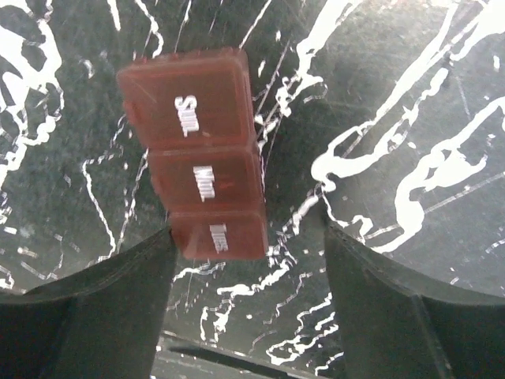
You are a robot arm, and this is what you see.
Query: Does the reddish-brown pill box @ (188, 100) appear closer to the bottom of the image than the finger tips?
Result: No.
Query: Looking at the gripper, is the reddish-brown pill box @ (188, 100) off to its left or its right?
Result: Left, judging by the image.
